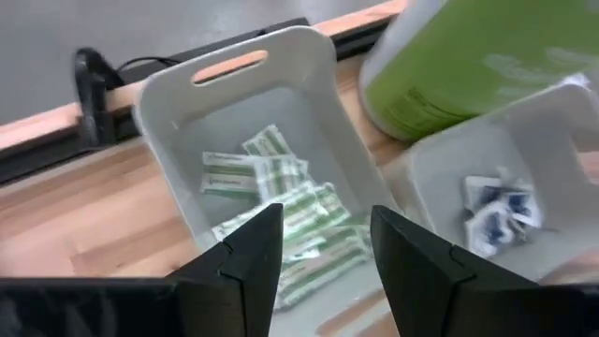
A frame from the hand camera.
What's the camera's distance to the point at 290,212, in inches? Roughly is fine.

approximately 10 in

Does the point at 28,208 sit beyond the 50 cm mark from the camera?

no

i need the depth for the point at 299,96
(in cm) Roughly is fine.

approximately 28 cm

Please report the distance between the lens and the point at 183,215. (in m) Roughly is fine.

approximately 0.17 m

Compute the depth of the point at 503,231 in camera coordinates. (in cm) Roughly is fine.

approximately 29 cm

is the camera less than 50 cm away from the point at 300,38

yes

